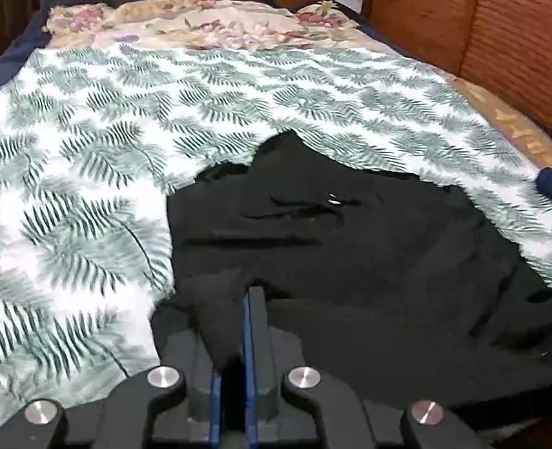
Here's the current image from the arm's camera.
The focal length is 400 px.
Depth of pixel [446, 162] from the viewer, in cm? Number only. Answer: 71.1
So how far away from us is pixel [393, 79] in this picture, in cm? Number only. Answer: 100.0
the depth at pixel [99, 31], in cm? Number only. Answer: 123.1
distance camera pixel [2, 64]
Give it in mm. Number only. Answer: 867
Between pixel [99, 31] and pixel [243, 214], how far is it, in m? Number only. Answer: 1.185
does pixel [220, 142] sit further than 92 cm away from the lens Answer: No
